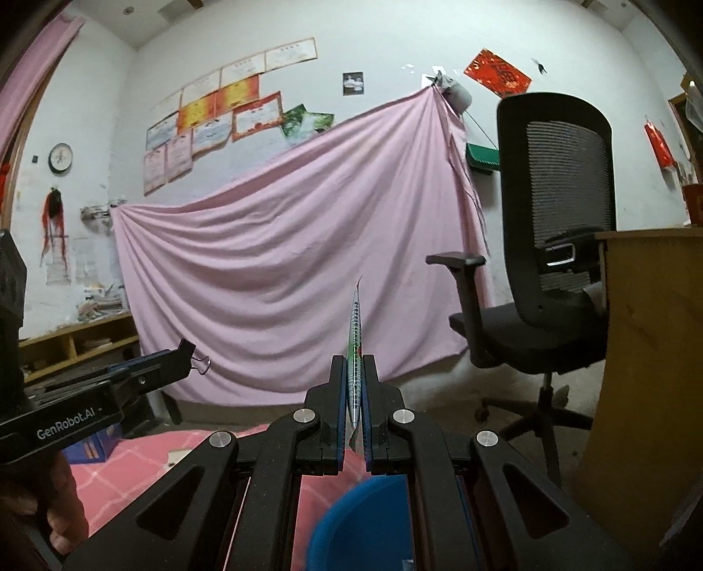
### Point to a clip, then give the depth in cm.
(187, 352), 14.0 centimeters

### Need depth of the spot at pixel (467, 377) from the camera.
106.1 centimeters

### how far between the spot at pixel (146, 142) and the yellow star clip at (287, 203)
not in frame

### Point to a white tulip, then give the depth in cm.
no white tulip in view

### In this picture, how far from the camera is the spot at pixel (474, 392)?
106.3 centimeters

